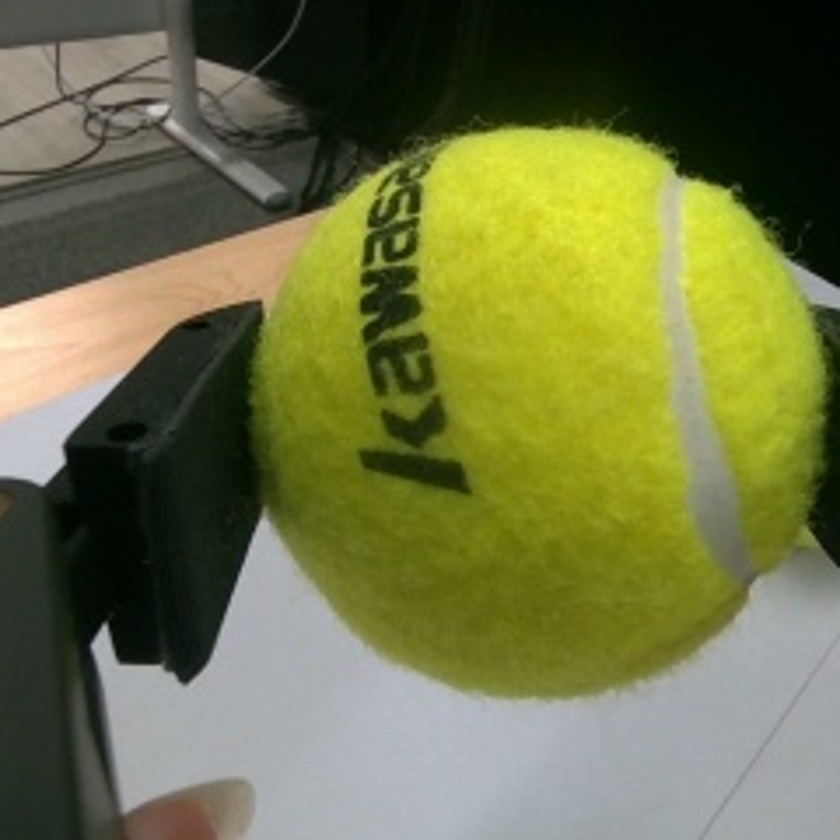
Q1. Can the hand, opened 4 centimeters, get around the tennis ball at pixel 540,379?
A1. nope

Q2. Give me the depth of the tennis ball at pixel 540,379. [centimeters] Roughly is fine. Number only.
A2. 7

